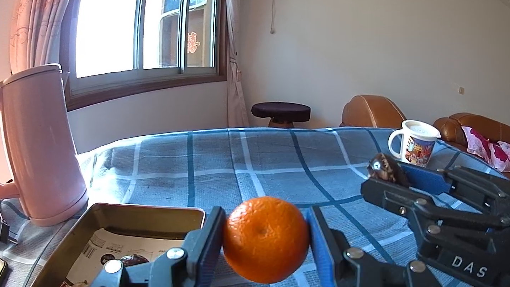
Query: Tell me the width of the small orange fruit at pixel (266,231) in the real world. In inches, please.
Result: Approximately 1.7in.
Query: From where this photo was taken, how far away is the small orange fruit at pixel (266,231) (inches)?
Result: Approximately 3.9in.
